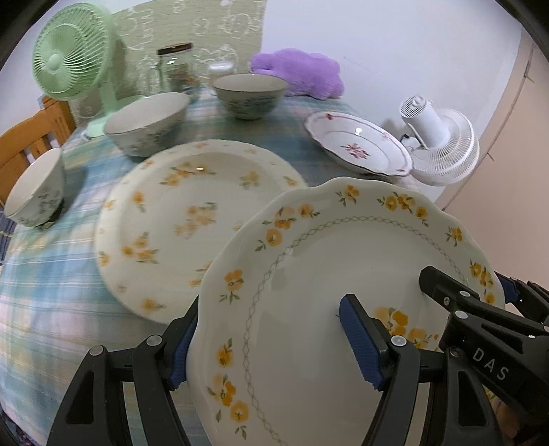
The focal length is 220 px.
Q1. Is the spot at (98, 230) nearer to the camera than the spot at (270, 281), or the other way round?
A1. the spot at (270, 281)

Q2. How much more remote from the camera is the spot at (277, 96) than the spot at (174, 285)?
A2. about 6 inches

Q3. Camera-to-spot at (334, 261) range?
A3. about 5 inches

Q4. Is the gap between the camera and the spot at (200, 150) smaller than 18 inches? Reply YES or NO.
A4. YES

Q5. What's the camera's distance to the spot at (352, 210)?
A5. about 5 inches

